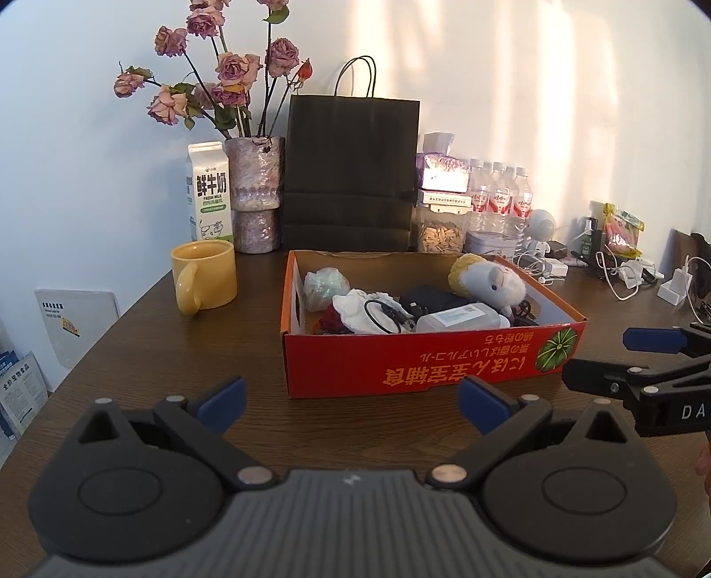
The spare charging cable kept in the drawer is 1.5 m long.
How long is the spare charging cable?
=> 1.5 m
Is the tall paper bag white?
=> No, the tall paper bag is black.
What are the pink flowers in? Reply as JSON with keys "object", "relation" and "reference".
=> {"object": "pink flowers", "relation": "in", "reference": "vase"}
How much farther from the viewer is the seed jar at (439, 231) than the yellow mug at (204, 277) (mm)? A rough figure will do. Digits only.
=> 239
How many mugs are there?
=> There is one mug.
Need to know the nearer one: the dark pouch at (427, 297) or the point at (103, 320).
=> dark pouch at (427, 297)
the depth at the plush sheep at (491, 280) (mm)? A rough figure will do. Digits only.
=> 370
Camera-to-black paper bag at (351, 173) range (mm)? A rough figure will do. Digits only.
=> 612
